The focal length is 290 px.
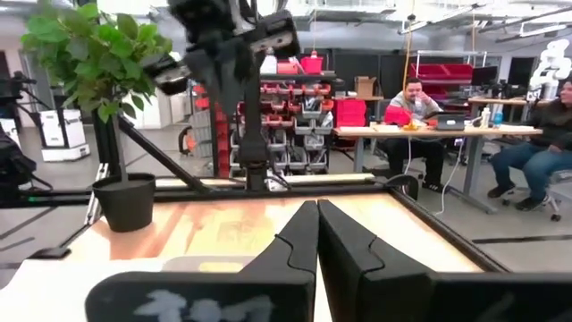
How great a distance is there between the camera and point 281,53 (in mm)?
348

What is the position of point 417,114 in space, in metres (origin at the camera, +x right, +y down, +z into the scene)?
(1.140, -0.407, 2.505)

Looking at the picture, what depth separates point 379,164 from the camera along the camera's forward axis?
335.9 centimetres

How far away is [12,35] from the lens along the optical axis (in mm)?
3596

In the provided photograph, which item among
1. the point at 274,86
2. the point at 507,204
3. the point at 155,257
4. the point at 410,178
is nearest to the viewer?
the point at 155,257

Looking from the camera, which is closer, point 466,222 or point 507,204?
point 466,222

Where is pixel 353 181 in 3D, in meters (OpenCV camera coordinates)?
(0.195, 0.058, 0.849)

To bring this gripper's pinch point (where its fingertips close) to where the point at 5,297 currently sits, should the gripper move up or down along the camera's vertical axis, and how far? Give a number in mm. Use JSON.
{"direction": "down", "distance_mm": 164}

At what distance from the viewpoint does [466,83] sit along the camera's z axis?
3.875 m

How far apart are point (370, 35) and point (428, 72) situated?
101.0 cm

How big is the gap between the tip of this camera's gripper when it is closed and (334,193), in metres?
0.691

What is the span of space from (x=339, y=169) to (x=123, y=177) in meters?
2.798

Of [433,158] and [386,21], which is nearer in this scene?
[433,158]

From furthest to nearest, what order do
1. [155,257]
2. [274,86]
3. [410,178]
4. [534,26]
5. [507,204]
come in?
[534,26], [507,204], [274,86], [410,178], [155,257]

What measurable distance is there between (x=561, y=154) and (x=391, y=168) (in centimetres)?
128.0

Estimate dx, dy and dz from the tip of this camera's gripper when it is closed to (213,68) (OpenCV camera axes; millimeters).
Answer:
(-92, -120, 205)

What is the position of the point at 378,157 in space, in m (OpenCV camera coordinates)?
(1.123, -0.044, 3.546)

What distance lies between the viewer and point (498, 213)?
7.987ft

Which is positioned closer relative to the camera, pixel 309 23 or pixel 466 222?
pixel 466 222

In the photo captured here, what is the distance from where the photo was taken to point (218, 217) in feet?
2.185

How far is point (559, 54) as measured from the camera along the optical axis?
104.59 inches

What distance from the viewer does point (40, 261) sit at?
45.9 centimetres

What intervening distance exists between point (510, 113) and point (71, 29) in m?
3.769

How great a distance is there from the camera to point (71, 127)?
143.76 inches

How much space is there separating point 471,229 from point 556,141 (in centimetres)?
99.3

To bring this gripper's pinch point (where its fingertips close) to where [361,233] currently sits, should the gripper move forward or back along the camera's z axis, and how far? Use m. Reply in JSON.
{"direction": "back", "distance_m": 0.035}

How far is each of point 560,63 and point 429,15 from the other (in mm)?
1986
